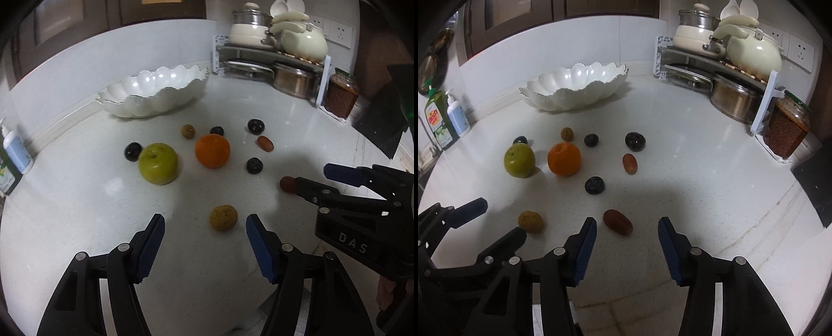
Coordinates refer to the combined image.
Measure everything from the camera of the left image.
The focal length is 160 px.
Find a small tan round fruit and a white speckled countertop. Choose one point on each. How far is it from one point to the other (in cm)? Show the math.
Small tan round fruit: pixel (222, 217), depth ≈ 13.8 cm
White speckled countertop: pixel (77, 220), depth ≈ 15.7 cm
Difference in the image plane ≈ 18.9 cm
Depth difference = 15.7 - 13.8 = 1.9 cm
Straight-line distance = sqrt(difference in the image plane^2 + depth difference^2) = sqrt(18.9^2 + 1.9^2) = 19.0 cm
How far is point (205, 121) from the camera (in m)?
0.289
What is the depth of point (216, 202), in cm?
17.4
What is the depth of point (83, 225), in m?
0.152
